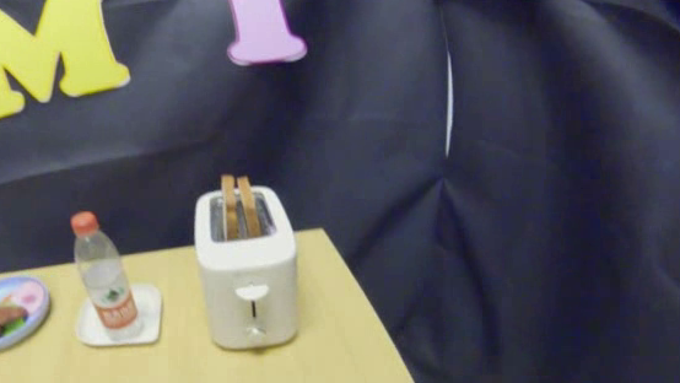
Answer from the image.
Input: Find the distance between the white toaster at 246,276 and the camera.
Output: about 43.0 centimeters
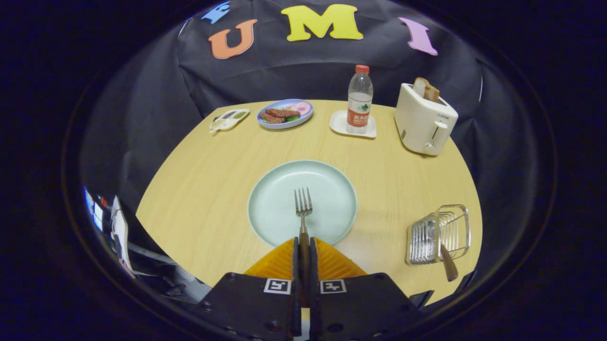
Input: Find the distance between the pale green plate at 274,203 and the camera.
Output: about 30.1 centimeters
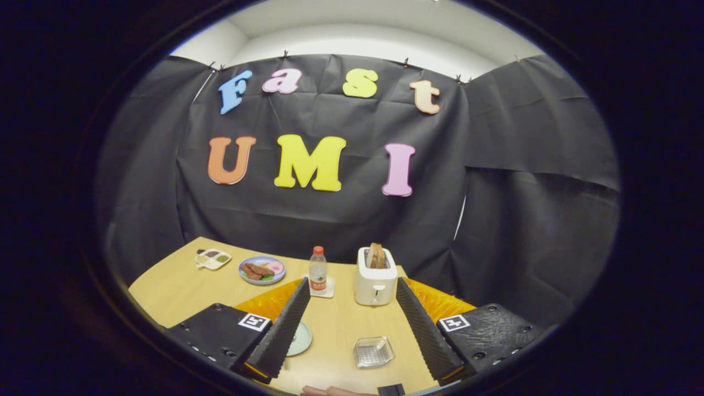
Input: Find the distance between the point at 291,101 and the camera.
Output: about 76.8 centimeters
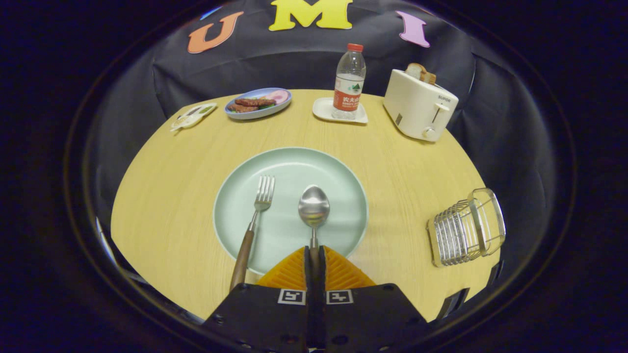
Input: Find the distance between the point at 254,103 and the camera.
Output: about 36.5 centimeters
